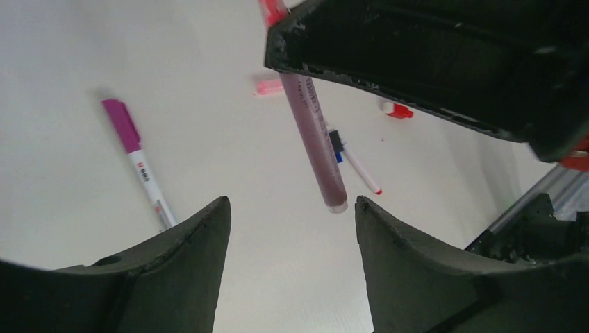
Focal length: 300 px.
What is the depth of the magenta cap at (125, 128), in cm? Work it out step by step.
Actual span ≈ 4.0 cm
Edges: (111, 99), (136, 149)
Span in the image = sqrt((136 - 111)^2 + (149 - 99)^2) = 56 px
Depth = focal length * actual span / span in the image = 300 * 4.0 / 56 = 21.4 cm
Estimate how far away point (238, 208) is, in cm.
26.3
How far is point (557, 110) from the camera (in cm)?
7.6
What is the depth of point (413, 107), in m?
0.094
